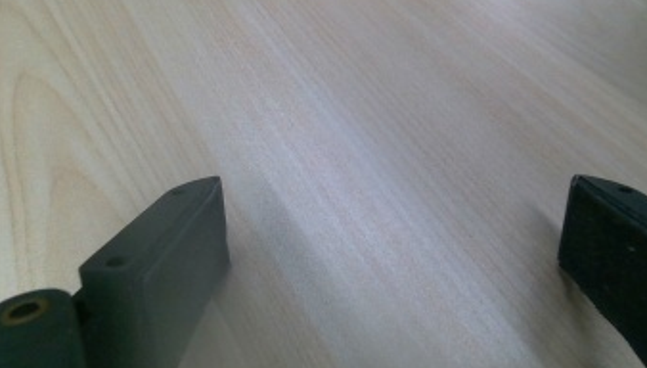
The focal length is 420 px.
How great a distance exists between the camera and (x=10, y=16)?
153mm

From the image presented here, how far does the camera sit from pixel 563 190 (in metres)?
0.105

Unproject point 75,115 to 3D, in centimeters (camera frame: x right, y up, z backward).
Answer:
(-7.4, 2.0, -13.0)

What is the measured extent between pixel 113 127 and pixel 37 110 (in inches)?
1.04

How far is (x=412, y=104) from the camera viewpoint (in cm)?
12.2

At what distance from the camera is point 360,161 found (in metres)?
0.114

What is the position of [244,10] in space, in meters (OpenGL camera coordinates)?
(-0.028, 0.061, -0.147)

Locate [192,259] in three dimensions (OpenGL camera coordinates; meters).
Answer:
(-0.023, -0.013, -0.076)

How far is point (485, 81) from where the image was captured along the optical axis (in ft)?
0.406

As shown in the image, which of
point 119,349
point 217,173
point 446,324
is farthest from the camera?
point 217,173

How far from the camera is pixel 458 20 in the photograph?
0.136m

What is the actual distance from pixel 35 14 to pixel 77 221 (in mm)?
89

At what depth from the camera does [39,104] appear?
133 millimetres

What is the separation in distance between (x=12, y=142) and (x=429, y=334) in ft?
0.417

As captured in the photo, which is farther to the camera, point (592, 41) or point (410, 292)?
point (592, 41)

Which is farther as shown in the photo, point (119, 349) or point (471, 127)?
point (471, 127)

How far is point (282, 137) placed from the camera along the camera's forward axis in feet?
0.394

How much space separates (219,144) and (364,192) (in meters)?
0.044

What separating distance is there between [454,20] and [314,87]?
5.4 cm

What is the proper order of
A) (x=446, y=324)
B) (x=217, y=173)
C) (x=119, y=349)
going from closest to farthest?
(x=119, y=349) → (x=446, y=324) → (x=217, y=173)

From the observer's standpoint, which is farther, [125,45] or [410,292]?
[125,45]

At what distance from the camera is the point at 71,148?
0.124 meters

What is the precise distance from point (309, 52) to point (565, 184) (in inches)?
3.39
